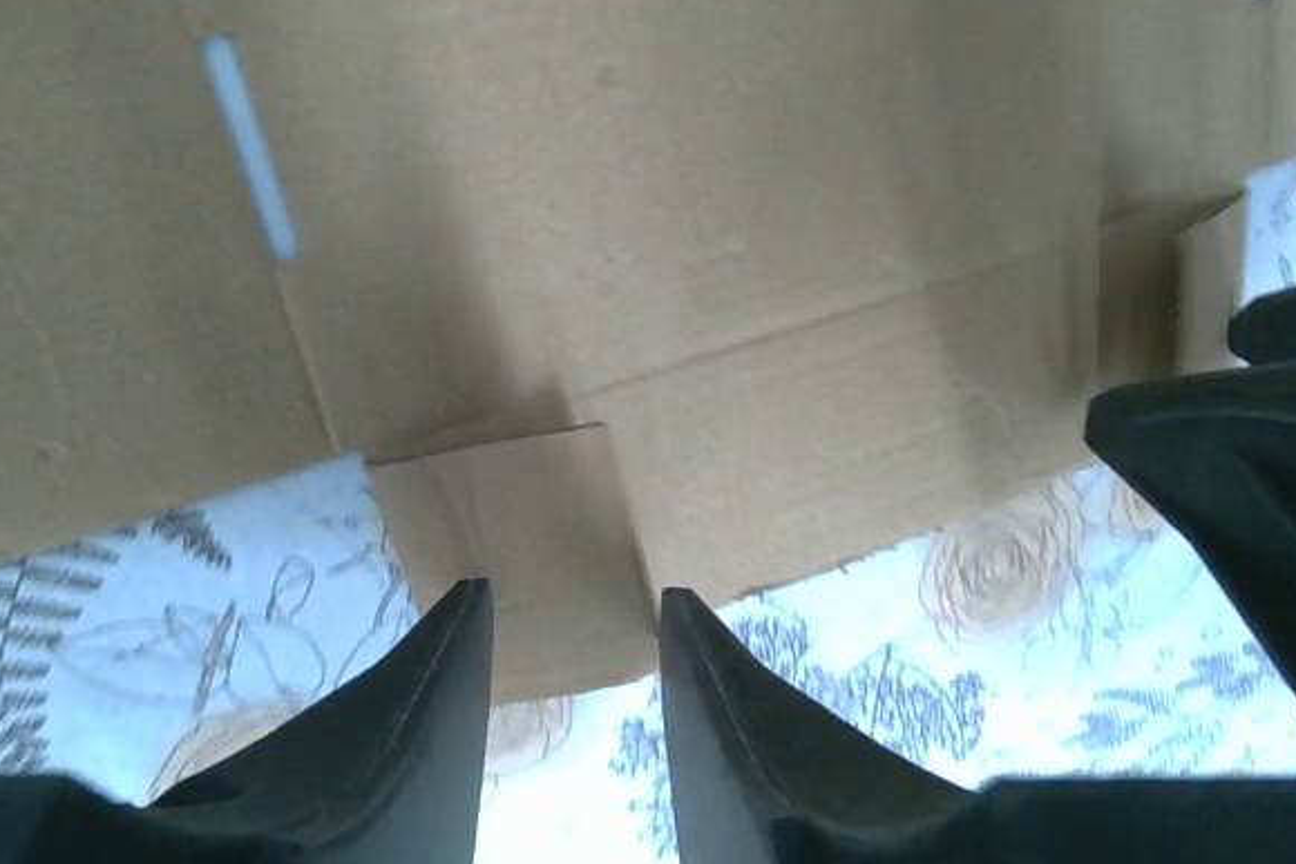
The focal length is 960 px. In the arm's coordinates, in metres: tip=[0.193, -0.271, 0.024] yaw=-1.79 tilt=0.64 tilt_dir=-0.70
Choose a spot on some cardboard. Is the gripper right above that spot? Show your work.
Cardboard: pixel (738, 199)
Going straight down, the gripper lands at: (562, 578)
Error right in the image ≈ 0.031 m
Error up in the image ≈ 0.060 m
Image right, in the arm's axes = (cos(yaw), sin(yaw)) = (cos(-1.79), sin(-1.79)) = (-0.217, -0.976)
Image up, in the arm's axes = (-sin(yaw), cos(yaw)) = (0.976, -0.217)
Move = error right × image right + error up × image up = 0.031 × (-0.217, -0.976) + 0.060 × (0.976, -0.217) = (0.052, -0.043) m
Goal = tip + move = (0.193, -0.271) + (0.052, -0.043) = (0.245, -0.314) m
Distance to move = √(0.052² + (-0.043)²) = 0.067 m
Lined up (within 0.02 m)? 0.067 ≥ 0.02, so no
